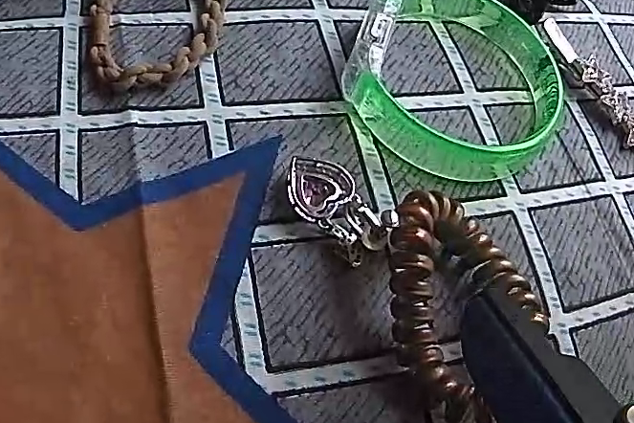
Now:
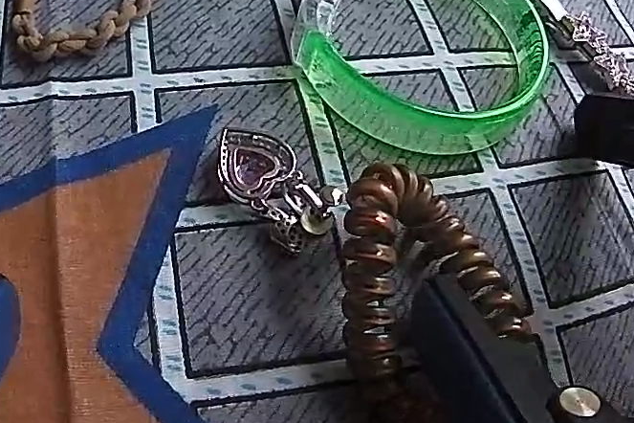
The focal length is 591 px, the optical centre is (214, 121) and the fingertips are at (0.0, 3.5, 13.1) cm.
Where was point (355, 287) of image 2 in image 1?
[402, 291]
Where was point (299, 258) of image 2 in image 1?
[359, 269]
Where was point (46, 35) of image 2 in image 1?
[124, 68]
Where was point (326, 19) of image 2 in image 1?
[376, 62]
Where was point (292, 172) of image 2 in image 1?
[351, 196]
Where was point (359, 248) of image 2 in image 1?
[404, 259]
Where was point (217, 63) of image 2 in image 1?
[279, 97]
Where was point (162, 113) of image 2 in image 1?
[233, 141]
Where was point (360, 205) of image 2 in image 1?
[403, 223]
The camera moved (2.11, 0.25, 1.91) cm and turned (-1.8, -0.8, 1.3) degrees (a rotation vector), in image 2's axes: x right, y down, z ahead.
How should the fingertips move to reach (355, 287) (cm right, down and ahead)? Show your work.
In image 1: (402, 291)
Lens distortion: too large to triangulate
Depth: about 11.2 cm
Right of the camera: about 2.8 cm
Down from the camera: about 3.3 cm
From the fingertips = (right, down, depth) - fingertips = (2.8, 3.3, 11.2) - (0.0, 3.5, 13.1) = (2.8, -0.2, -1.9) cm
If I closed now, would that point be between the fingertips? maybe
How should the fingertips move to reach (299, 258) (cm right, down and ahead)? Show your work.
In image 1: (359, 269)
Lens distortion: small
With the camera's turn undone = (359, 269) rotated by (1.8, 0.8, -1.3) degrees = (370, 247)
Parallax in x = 370 - 299 = 71 px
Pixels from centre = 370 - 214 = 156 px
Depth = (focal length * move right - pixels from centre * move ahead) / parallax = (591 * 2.11 - 156 * 1.91) / 71 = (1247.01 - 297.96) / 71 = 949.05 / 71 = 13.4 cm
Right of the camera = (x - centre x) * depth / focal length = (299 - 214) * 13.4 / 591 = 1.9 cm
Down from the camera = (y - centre y) * depth / focal length = (258 - 121) * 13.4 / 591 = 3.1 cm
From the fingertips = (right, down, depth) - fingertips = (1.9, 3.1, 13.4) - (0.0, 3.5, 13.1) = (1.9, -0.4, 0.3) cm
If I closed now, would that point be between the fingertips? maybe
